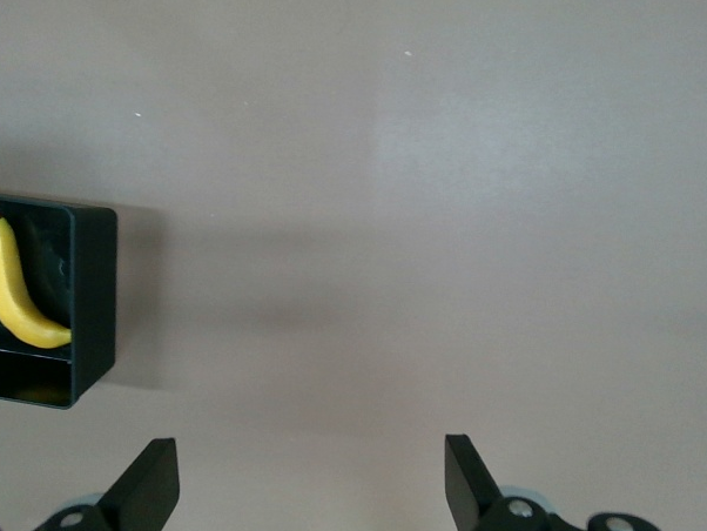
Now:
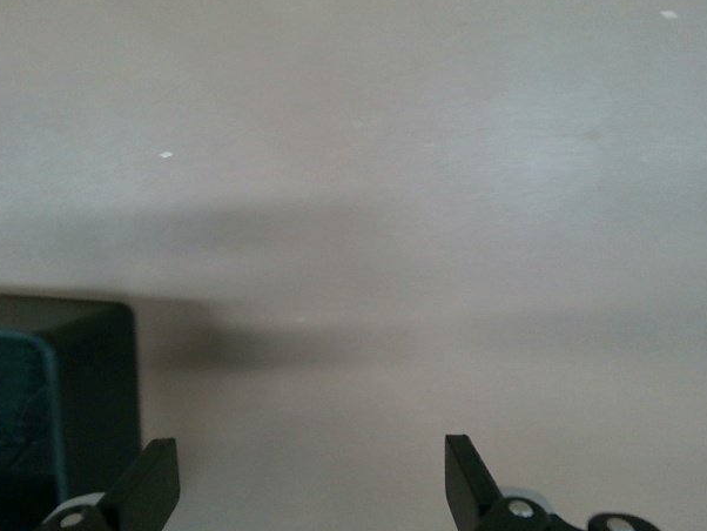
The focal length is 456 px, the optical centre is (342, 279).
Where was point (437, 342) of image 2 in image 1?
[289, 230]
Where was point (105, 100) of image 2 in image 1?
[106, 81]
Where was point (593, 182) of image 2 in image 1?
[373, 141]
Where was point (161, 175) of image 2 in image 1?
[136, 126]
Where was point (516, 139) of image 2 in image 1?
[331, 114]
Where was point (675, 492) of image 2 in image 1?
[425, 326]
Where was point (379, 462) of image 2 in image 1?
[257, 304]
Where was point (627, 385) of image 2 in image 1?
[396, 260]
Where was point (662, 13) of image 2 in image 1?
[405, 51]
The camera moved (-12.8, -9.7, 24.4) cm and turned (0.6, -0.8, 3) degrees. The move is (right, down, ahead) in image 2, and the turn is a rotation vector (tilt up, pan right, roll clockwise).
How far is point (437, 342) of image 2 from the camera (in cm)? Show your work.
In image 1: (289, 230)
Lens distortion: small
With the camera's turn undone = (289, 230) rotated by (-0.6, 0.8, -3) degrees = (293, 238)
Disparity in x = 293 - 437 = -144 px
Pixels from centre = 293 - 342 = -49 px
Depth = (focal length · move right - pixels from centre · move ahead) / disparity = (456 · (-12.8) - (-49) · 24.4) / (-144) = (-5836.8 - (-1195.6)) / (-144) = -4641.2 / (-144) = 32.2 cm
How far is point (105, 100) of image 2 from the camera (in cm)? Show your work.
In image 1: (106, 81)
Lens distortion: small
With the camera's turn undone = (106, 81) rotated by (-0.6, 0.8, -3) degrees = (105, 100)
Disparity in x = 105 - 105 = 0 px, too small to triangulate
Depth ≈ 31.3 cm
